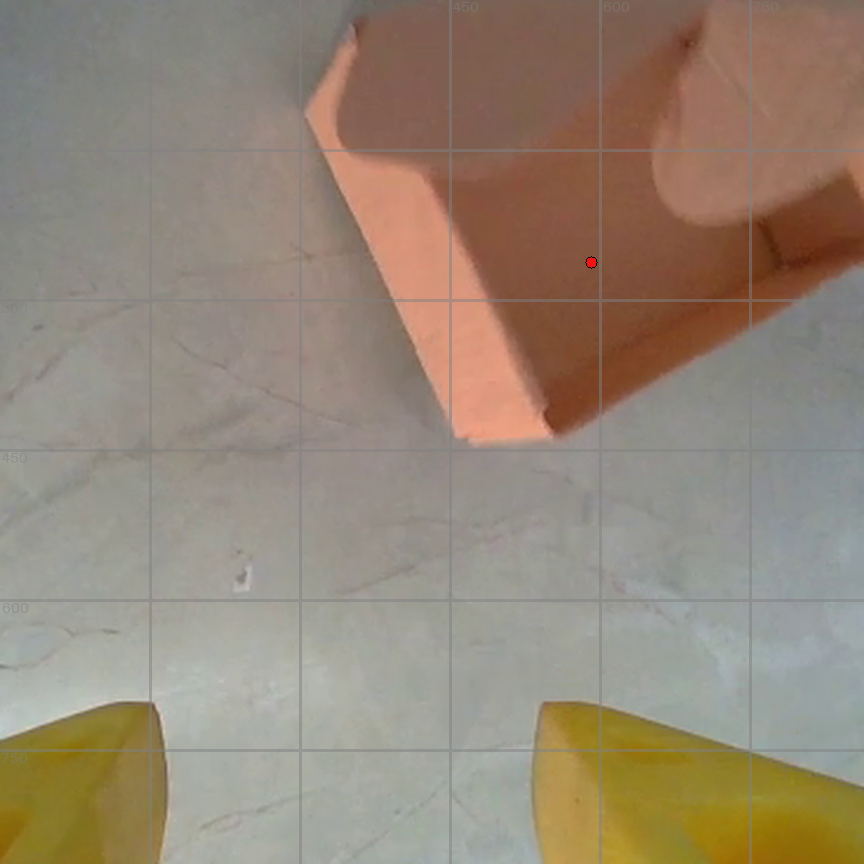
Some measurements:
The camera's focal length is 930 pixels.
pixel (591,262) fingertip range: 9.2 inches
